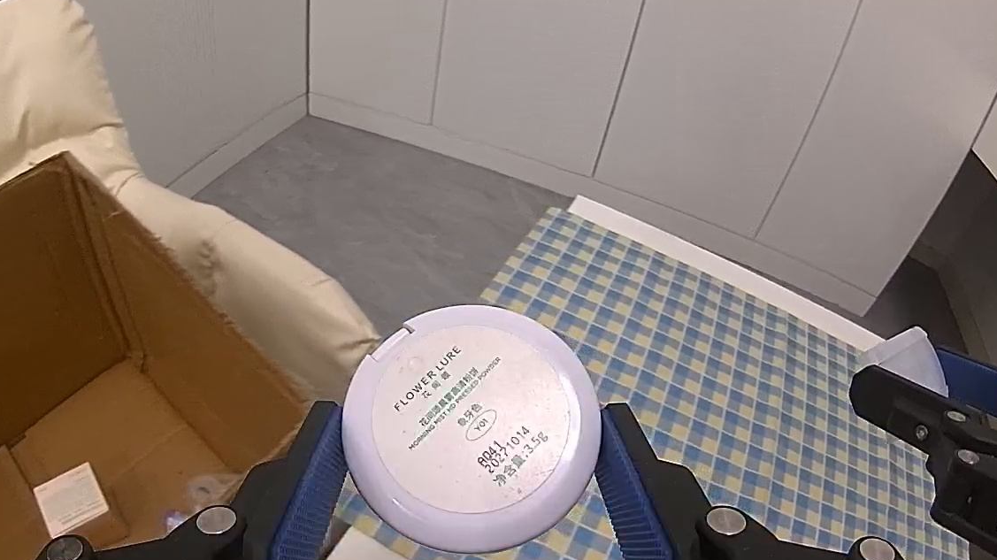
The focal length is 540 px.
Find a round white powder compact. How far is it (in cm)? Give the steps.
Location: (471, 428)
Endpoints: (376, 514), (568, 346)
Size in the image = √((568 − 376)² + (514 − 346)²) = 255 px
Physical size ≈ 5.5 cm
Depth = focal length × physical size ÷ size in the image = 540 × 5.5 ÷ 255 = 11.6 cm
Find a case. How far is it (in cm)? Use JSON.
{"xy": [909, 357], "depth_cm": 15.8}
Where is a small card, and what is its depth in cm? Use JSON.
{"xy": [69, 499], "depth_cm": 27.3}
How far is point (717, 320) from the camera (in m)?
0.52
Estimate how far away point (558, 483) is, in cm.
10.3
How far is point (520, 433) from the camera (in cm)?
10.8
